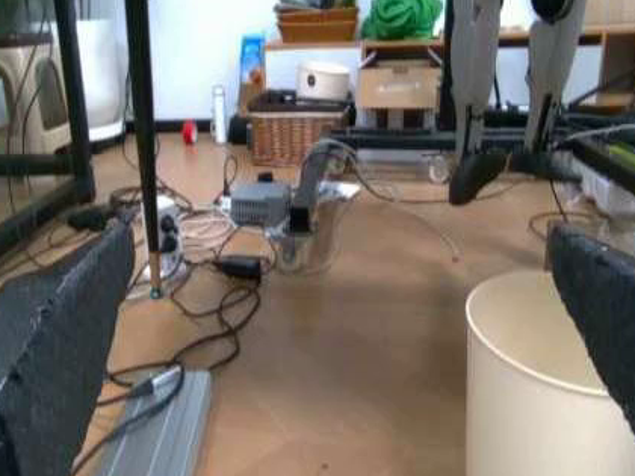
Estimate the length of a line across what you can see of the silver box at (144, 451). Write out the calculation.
Real size ≈ 13.7 cm
Opposite edges: (111, 444), (195, 463)
Apparent size = sqrt((195 - 111)^2 + (463 - 444)^2) = 86 px
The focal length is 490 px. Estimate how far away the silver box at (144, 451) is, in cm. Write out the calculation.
Distance = focal length * real size / apparent size = 490 * 13.7 / 86 = 78.1 cm
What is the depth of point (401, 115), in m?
2.087
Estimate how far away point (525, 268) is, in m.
1.322
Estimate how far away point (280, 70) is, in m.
2.398
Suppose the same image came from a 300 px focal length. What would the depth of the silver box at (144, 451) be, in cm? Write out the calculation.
Distance = focal length * real size / apparent size = 300 * 13.7 / 86 = 47.8 cm
